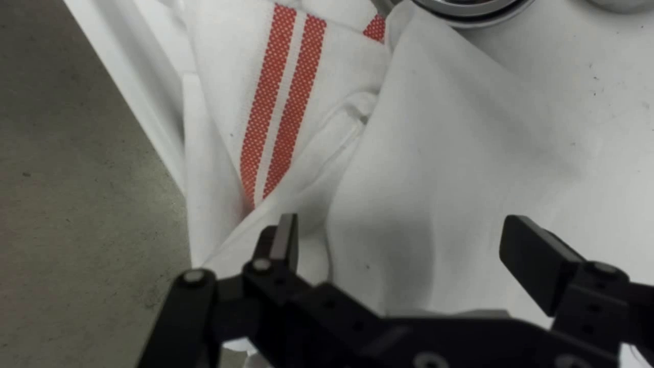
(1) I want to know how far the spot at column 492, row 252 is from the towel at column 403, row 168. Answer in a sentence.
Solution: Measured point to point, the spot at column 492, row 252 and the towel at column 403, row 168 are 3 inches apart.
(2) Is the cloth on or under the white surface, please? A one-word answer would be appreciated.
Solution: On
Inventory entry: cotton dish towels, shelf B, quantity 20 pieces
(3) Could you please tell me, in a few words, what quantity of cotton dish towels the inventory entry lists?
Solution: 20 pieces
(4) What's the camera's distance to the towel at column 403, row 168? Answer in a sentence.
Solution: From where the picture was taken, the towel at column 403, row 168 is about 7 inches away.
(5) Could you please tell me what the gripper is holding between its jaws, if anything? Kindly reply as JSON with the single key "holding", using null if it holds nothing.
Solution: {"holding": null}
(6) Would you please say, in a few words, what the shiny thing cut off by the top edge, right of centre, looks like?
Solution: A round metal object
